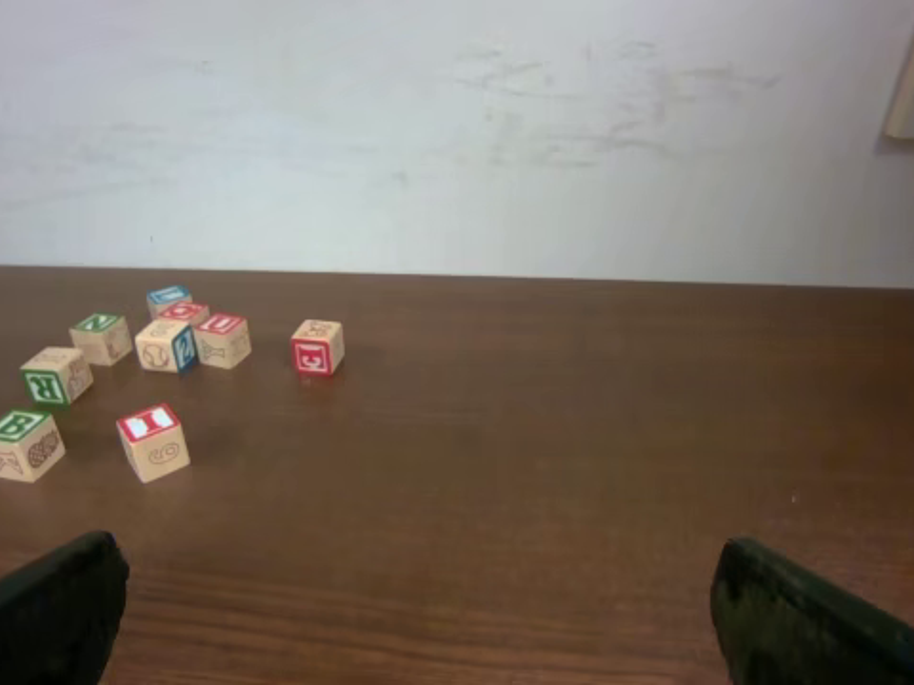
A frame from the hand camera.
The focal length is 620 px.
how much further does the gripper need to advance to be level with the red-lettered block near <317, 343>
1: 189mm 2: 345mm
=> 2: 345mm
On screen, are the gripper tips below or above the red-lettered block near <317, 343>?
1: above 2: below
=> 2: below
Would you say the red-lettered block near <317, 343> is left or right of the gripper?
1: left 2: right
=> 1: left
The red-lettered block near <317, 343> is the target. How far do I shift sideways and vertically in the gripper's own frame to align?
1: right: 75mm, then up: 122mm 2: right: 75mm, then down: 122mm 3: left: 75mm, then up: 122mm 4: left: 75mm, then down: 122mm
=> 4: left: 75mm, then down: 122mm
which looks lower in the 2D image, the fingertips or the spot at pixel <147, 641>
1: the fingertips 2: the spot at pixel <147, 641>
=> 2: the spot at pixel <147, 641>
